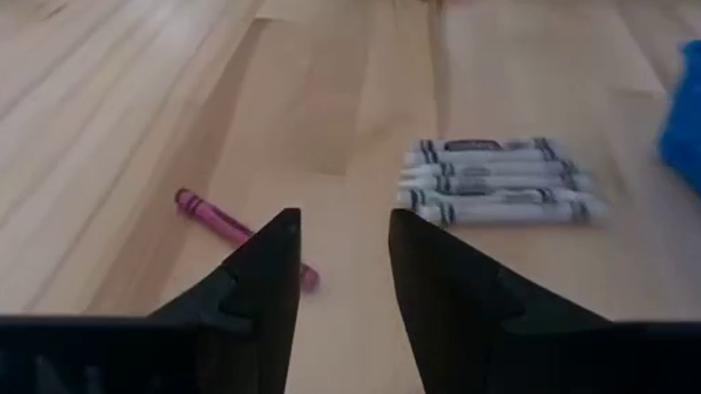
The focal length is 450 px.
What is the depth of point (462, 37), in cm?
32.0
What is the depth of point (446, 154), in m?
0.227
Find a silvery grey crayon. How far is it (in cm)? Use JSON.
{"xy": [475, 185], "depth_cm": 21.3}
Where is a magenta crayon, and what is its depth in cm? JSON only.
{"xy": [200, 210], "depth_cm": 20.9}
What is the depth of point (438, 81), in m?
0.284
